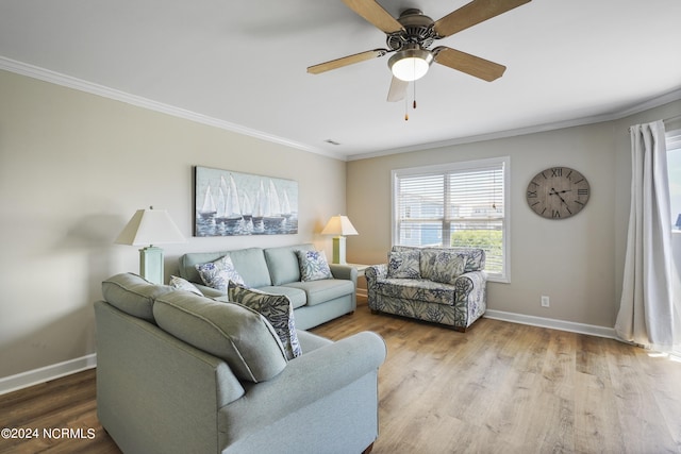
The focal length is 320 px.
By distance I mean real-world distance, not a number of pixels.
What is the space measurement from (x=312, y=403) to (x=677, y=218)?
3903 millimetres

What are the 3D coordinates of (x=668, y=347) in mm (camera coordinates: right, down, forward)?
(3067, 1124, 3008)

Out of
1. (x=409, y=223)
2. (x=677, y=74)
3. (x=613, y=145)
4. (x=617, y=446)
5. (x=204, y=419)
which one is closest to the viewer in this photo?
(x=204, y=419)

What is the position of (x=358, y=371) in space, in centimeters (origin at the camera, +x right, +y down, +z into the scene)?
(8, 69, 153)

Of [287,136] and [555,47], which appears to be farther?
[287,136]

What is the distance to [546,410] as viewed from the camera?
7.06 feet

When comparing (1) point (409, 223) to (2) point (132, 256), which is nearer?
(2) point (132, 256)

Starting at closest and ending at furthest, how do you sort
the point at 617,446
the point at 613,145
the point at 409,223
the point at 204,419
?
the point at 204,419 → the point at 617,446 → the point at 613,145 → the point at 409,223

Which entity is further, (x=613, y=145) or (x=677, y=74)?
(x=613, y=145)

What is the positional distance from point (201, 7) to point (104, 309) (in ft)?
5.84

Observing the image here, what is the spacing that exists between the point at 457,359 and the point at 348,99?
8.64 feet

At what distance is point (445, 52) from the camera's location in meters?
1.83

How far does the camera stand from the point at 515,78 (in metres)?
2.64

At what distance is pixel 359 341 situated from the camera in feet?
5.26

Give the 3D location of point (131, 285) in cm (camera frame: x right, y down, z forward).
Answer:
(-113, 32, 173)

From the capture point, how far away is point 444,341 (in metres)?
3.39

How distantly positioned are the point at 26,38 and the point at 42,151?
2.77 feet

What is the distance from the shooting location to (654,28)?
196cm

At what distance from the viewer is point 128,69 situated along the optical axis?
249cm

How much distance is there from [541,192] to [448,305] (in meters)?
1.79

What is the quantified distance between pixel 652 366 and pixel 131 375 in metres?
3.96

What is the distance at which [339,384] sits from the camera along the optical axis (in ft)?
4.72

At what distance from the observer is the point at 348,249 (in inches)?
226
